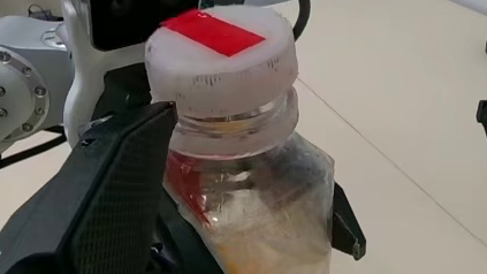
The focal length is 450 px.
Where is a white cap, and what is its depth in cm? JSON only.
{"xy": [220, 61], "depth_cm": 11.7}
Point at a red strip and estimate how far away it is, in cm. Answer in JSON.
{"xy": [222, 37], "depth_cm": 12.7}
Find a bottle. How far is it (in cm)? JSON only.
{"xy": [245, 179], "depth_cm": 13.3}
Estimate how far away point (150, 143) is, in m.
0.086
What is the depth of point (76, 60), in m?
0.183
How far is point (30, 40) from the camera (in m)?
0.234
